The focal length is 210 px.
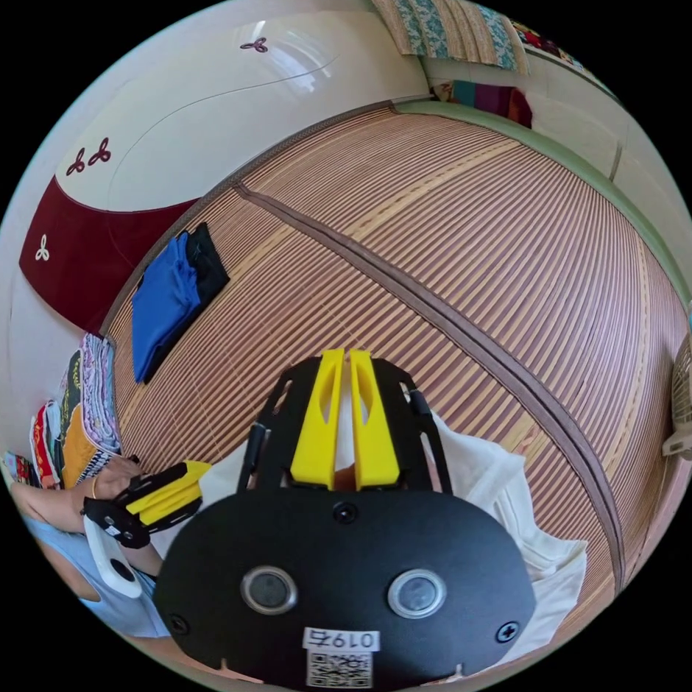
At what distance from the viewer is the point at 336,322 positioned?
25.3 centimetres

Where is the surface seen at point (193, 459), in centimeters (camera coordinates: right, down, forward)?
(-23.9, 17.4, 23.7)

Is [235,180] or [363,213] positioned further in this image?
[235,180]

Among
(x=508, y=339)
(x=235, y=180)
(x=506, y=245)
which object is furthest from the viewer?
(x=235, y=180)

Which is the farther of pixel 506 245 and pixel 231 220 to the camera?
pixel 231 220

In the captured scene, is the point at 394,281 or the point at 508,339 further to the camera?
the point at 394,281

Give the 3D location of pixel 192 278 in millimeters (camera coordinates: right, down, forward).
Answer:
(-333, -149, 362)

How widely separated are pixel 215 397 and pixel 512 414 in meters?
0.376

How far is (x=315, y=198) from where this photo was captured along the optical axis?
37.5 centimetres

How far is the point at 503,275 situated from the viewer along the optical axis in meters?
0.207

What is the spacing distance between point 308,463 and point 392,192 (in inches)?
16.75

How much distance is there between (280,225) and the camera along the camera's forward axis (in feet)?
1.235

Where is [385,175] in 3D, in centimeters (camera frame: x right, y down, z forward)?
(8.1, -35.5, 34.2)

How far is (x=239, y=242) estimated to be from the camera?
0.400m

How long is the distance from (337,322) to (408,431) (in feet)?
0.641

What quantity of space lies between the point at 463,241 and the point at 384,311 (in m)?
0.157

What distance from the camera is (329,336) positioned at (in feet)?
0.806

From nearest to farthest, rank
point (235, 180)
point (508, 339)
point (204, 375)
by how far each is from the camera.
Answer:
point (508, 339) < point (204, 375) < point (235, 180)

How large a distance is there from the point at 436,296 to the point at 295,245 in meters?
0.252

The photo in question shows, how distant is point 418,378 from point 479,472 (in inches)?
4.16

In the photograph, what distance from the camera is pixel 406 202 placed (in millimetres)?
297

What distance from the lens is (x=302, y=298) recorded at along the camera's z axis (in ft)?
0.926

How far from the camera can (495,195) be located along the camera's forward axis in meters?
0.254
